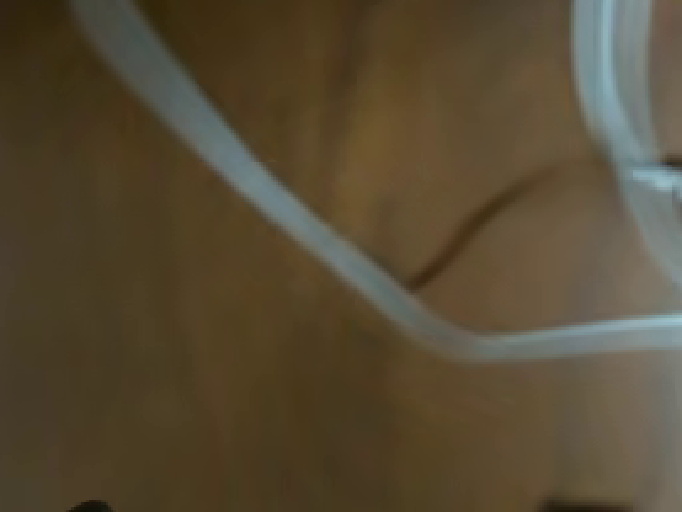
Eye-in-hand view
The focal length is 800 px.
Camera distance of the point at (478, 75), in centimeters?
20.2 cm

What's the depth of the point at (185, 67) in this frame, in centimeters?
22.6 cm

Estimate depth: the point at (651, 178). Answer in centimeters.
19.5 cm

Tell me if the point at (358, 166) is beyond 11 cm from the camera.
Yes

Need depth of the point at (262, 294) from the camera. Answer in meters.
0.241 m

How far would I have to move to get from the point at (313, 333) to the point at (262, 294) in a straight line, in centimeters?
1.9 cm

